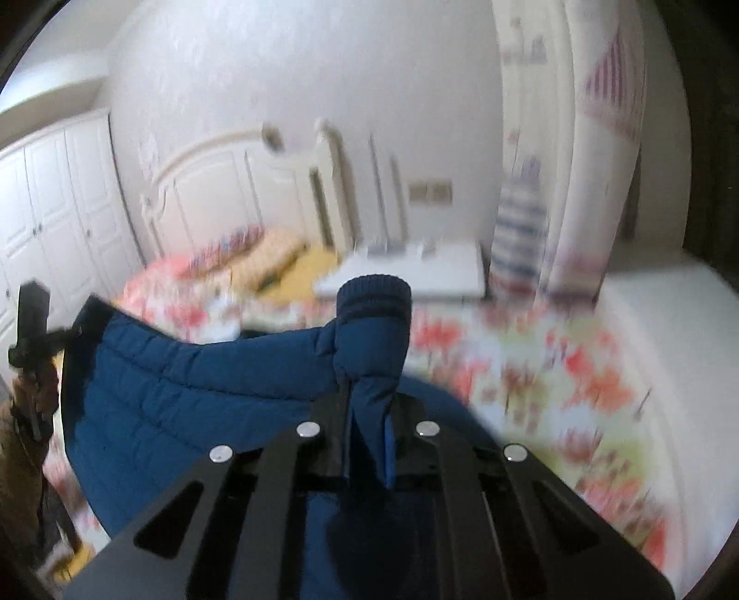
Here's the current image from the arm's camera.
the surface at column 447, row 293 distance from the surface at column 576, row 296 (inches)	16.1
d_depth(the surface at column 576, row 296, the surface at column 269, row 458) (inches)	12.2
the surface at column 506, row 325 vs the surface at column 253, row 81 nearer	surface at column 506, row 325
